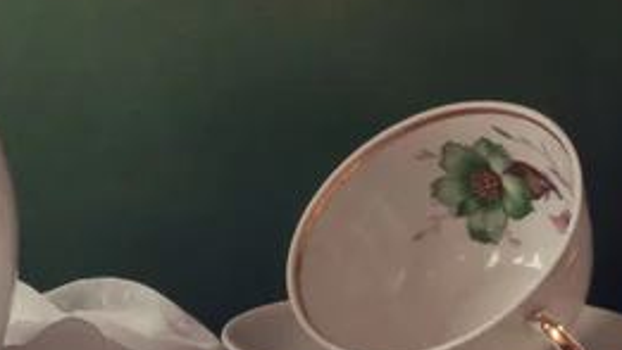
[request] What distance separates the white teacup seen at (x=449, y=248) from the camera?
A. 4.1 ft B. 2.4 ft C. 12.4 ft D. 7.2 ft
[reply] A. 4.1 ft
